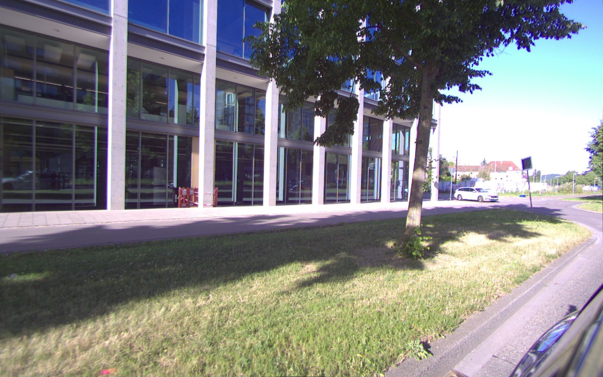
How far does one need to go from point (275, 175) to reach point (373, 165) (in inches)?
631

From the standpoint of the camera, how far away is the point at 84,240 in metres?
6.89

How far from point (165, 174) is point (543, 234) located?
15.0 metres

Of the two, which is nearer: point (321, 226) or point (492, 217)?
point (321, 226)

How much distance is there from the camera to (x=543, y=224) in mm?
11231

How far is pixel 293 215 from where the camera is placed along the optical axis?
42.7ft

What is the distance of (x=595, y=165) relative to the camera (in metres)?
32.3

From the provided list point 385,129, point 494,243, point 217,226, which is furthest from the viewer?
point 385,129

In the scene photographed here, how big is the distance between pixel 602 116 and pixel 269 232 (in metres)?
40.6

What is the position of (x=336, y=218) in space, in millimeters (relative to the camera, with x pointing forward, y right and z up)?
(12626, 1565, -1304)

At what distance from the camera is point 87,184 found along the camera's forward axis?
13.2 m

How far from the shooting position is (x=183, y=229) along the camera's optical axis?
879cm

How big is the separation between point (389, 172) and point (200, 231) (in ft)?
61.2

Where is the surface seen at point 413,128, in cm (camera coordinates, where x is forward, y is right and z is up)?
(2700, 1005, 470)

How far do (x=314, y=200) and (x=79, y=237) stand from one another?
13905 mm

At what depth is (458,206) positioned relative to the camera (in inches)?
859

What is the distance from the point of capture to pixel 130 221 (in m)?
9.55

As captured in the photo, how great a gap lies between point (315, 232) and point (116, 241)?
4.74m

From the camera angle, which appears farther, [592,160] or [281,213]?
[592,160]

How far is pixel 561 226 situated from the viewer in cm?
1108

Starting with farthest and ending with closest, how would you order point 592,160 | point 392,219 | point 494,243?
point 592,160 → point 392,219 → point 494,243

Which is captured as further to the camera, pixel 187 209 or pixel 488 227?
pixel 187 209

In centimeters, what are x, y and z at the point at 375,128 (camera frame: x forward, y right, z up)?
(2609, 649, 453)
